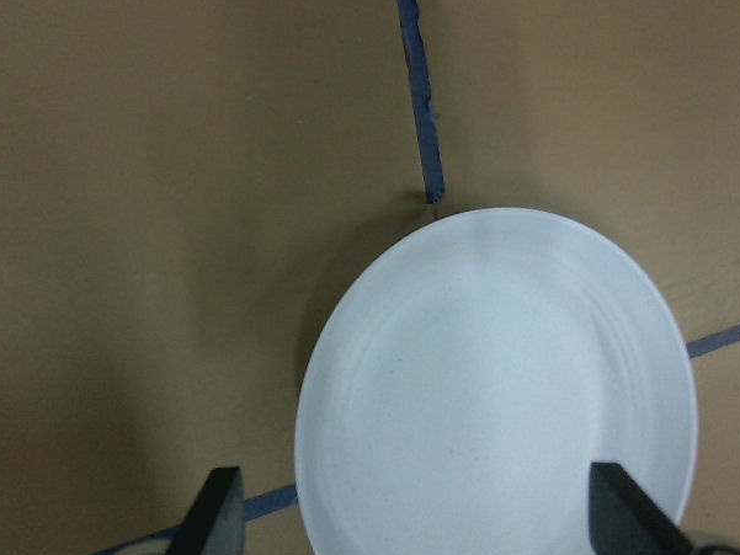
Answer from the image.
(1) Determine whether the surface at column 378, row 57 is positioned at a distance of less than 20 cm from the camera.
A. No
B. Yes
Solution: A.
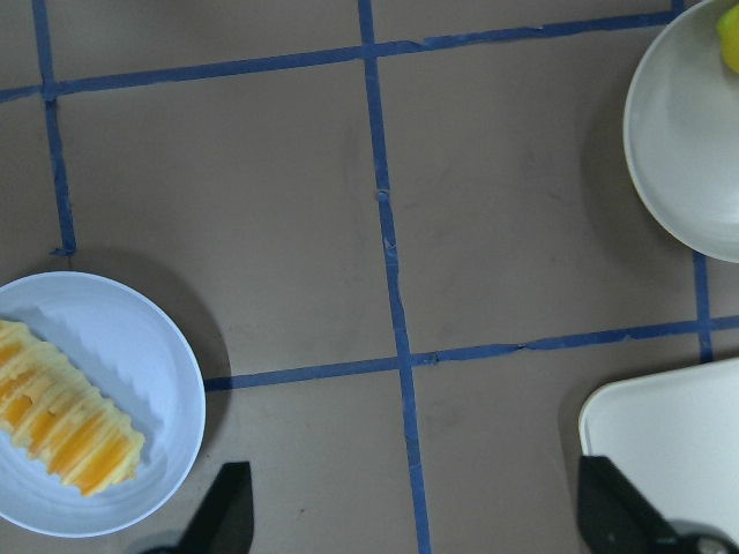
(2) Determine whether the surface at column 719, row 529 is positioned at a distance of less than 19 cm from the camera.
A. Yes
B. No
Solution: B.
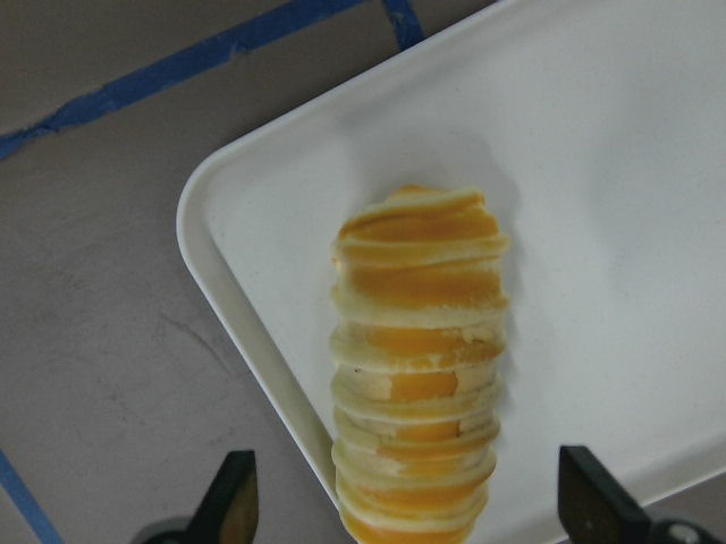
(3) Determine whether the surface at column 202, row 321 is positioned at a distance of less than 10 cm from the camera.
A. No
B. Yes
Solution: A.
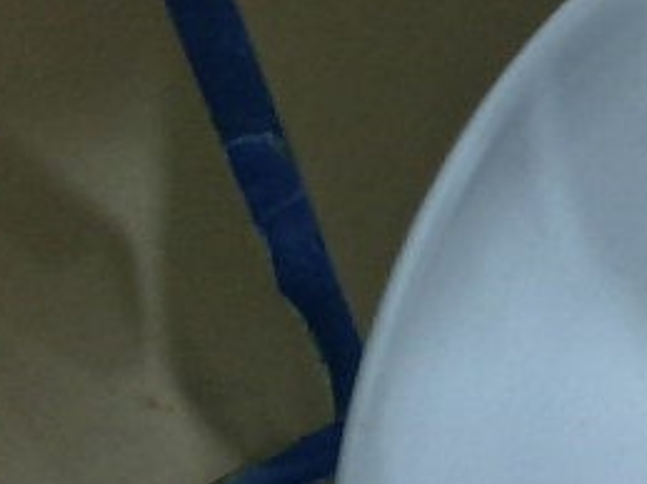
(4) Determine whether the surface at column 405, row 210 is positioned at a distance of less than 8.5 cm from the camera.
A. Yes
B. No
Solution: B.
